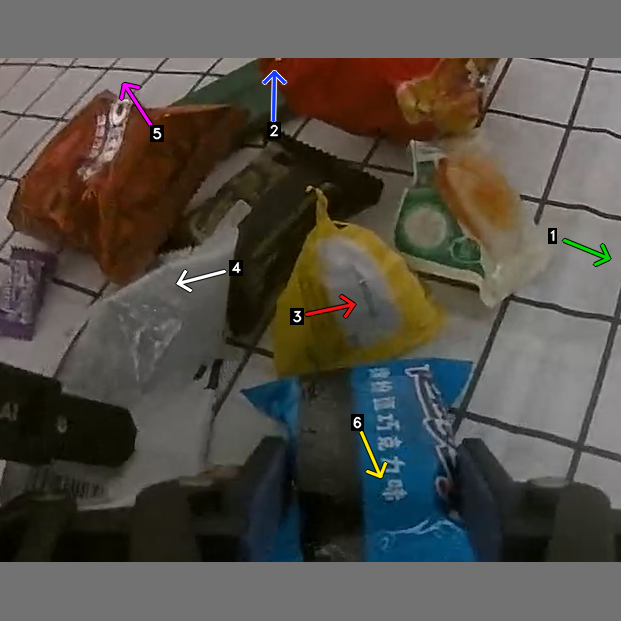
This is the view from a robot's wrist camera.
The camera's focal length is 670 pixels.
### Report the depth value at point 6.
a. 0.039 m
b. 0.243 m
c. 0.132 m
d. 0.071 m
c. 0.132 m

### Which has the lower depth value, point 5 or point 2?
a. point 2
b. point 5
a. point 2

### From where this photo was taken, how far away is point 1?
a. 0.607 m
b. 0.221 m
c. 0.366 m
b. 0.221 m

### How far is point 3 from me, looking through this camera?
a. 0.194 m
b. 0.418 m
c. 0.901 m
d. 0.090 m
a. 0.194 m

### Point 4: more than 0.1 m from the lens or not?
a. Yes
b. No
a. Yes

